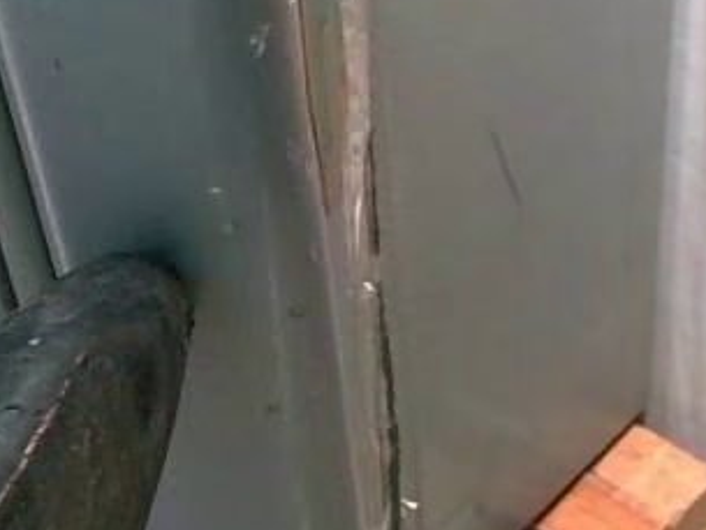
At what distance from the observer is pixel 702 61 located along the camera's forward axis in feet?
2.655

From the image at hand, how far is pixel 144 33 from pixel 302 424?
51 millimetres

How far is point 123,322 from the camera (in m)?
0.084

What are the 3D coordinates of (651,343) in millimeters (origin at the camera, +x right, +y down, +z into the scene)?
(307, 81, 940)

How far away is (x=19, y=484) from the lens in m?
0.065

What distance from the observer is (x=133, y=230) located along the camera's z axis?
0.342ft

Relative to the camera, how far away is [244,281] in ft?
0.345

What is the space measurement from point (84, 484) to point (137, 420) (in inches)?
0.43

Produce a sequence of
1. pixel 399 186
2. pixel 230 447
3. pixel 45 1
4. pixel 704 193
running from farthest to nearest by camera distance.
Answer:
pixel 704 193
pixel 399 186
pixel 230 447
pixel 45 1

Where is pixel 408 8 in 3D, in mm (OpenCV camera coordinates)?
(33, -152, 545)

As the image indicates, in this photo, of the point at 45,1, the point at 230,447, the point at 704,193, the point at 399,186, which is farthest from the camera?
the point at 704,193

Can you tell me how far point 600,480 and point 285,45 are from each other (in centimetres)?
89.8

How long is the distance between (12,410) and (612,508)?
0.894 metres

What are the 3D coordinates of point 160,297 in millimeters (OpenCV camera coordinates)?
(-18, 3, 90)

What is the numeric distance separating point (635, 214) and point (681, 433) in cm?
30.1

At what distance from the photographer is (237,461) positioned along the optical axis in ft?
0.390

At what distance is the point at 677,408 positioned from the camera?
991 mm

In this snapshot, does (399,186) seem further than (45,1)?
Yes

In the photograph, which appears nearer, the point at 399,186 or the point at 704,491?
the point at 399,186

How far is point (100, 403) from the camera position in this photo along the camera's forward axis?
0.076m

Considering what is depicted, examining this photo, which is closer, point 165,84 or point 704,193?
point 165,84

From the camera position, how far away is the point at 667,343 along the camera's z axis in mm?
951

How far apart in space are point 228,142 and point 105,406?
0.105 feet
